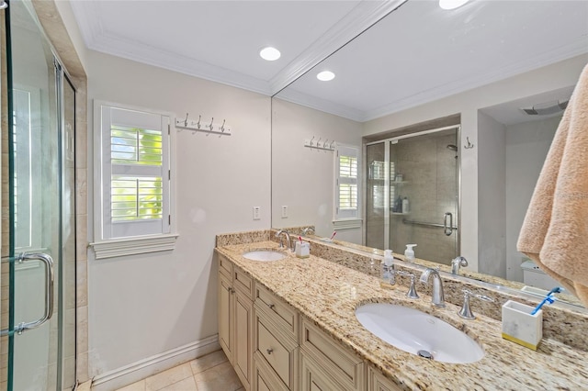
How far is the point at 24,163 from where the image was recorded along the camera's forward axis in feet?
3.45

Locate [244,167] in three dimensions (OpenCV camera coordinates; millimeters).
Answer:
(-455, -259, 2203)

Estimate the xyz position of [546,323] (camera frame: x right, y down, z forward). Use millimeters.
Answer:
(844, 429, 796)

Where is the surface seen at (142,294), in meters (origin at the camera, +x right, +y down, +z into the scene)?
(-1.11, 0.73, 1.75)

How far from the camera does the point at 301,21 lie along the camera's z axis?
148 centimetres

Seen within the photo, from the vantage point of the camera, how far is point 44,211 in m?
1.21

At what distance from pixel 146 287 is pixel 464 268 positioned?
2.02 meters

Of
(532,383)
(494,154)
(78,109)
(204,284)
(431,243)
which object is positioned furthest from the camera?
(204,284)

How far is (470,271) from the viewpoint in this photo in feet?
3.51

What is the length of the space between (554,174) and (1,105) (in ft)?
5.82

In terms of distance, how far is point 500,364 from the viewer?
0.68 m

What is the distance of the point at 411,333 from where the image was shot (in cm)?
100

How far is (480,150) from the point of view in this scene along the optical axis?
106cm

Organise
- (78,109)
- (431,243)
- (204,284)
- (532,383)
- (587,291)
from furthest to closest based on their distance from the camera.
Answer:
(204,284) > (78,109) > (431,243) > (532,383) > (587,291)

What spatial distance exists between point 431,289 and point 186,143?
6.25 ft

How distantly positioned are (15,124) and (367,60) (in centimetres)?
181

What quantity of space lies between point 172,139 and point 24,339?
53.1 inches

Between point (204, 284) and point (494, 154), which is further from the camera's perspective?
point (204, 284)

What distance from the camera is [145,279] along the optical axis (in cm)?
176

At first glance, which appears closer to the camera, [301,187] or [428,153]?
[428,153]

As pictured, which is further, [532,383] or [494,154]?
[494,154]

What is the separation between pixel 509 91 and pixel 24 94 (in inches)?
80.7

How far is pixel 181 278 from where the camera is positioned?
1895mm
